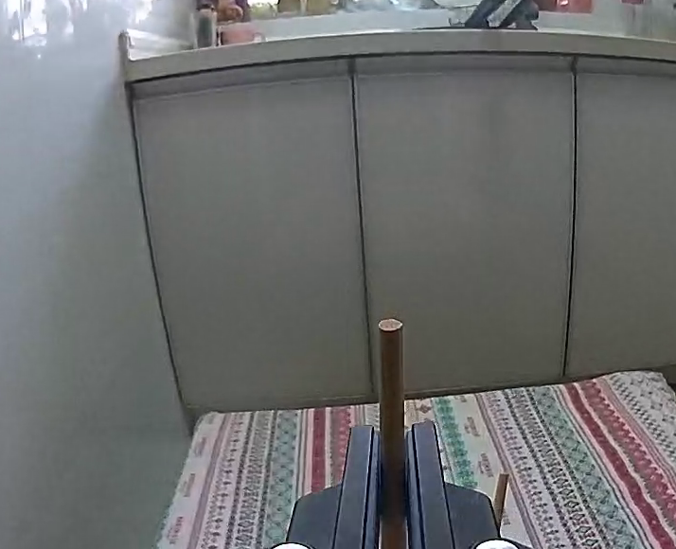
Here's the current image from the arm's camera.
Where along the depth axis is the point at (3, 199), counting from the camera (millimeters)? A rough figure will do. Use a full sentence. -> The camera is separated from the point at (3, 199) by 586 millimetres.
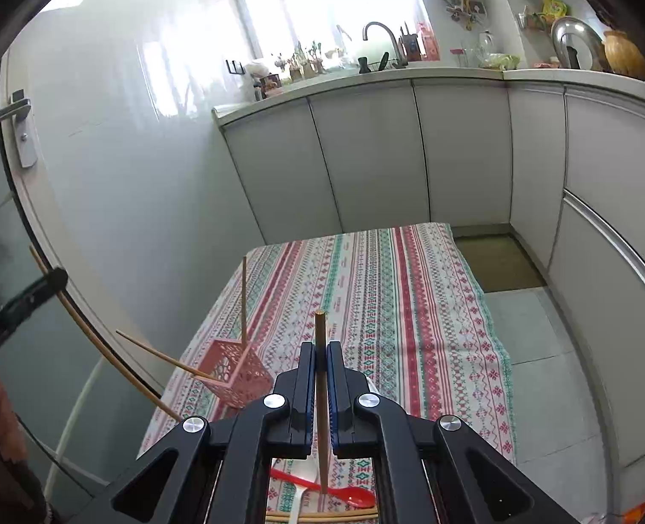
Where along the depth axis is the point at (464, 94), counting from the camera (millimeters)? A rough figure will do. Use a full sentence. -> The camera is separated from the point at (464, 94) by 751 millimetres.
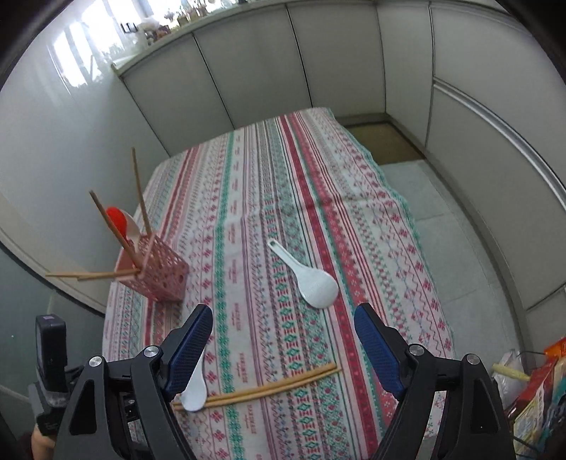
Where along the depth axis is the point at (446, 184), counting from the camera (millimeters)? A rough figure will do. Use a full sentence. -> The camera is separated from the point at (446, 184) by 692 millimetres.
